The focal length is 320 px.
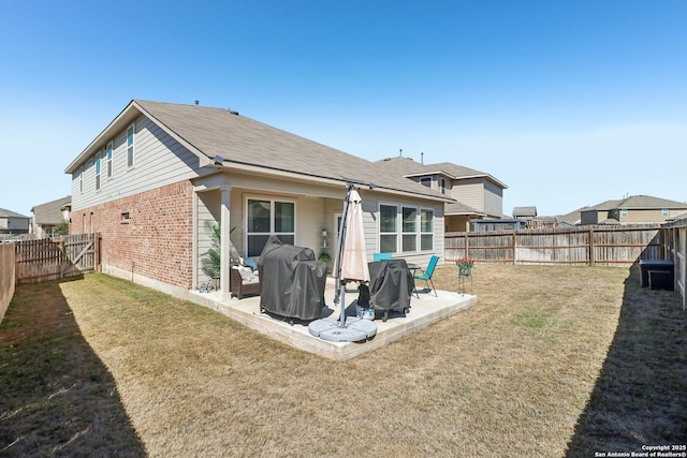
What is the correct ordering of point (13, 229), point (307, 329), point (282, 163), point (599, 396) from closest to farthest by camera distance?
point (599, 396) → point (307, 329) → point (282, 163) → point (13, 229)

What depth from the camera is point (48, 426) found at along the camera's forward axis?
2.94 m

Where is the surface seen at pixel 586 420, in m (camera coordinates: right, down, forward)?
(2.29, 1.81, 2.99)

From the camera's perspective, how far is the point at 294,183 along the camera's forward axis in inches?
328

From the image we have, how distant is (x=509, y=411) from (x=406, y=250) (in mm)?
9596

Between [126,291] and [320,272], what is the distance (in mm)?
7007

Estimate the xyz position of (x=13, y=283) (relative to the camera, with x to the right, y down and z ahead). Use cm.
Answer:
(-928, 154, 894)

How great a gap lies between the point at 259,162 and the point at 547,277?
11008 millimetres

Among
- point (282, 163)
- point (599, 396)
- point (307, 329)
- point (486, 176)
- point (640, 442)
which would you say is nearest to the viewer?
point (640, 442)

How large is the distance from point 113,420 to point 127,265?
9578mm

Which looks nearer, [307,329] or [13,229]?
[307,329]

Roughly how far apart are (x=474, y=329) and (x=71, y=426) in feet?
18.8

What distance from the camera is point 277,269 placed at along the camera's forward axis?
5.55 m

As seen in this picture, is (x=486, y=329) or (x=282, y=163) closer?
(x=486, y=329)

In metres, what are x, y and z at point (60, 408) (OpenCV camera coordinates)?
(-2.89, 1.83, 3.25)

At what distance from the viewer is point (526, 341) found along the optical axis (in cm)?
522

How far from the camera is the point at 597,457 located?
2502 mm

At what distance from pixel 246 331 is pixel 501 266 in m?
13.2

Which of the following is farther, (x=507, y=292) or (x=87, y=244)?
(x=87, y=244)

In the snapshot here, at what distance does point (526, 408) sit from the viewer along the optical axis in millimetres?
3234

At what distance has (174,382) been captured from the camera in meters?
3.83

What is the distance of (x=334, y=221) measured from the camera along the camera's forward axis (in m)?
11.2

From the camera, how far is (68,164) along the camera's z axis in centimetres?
1764
